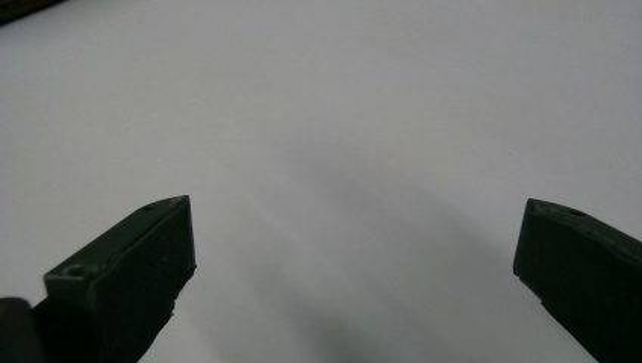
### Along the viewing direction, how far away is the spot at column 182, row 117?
8.2 inches.

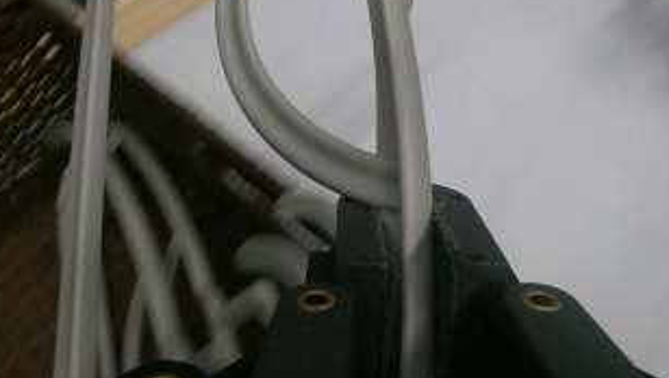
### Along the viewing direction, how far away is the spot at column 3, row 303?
12.1 inches.

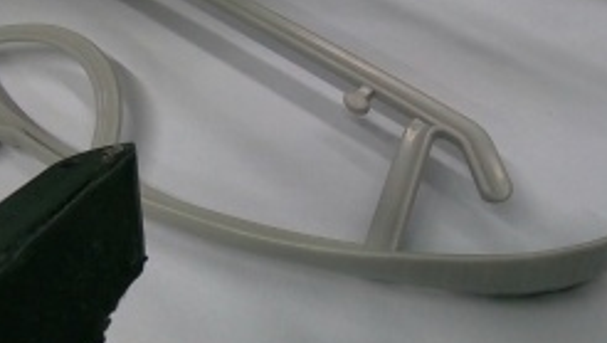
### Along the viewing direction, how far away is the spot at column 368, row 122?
8.2 inches.

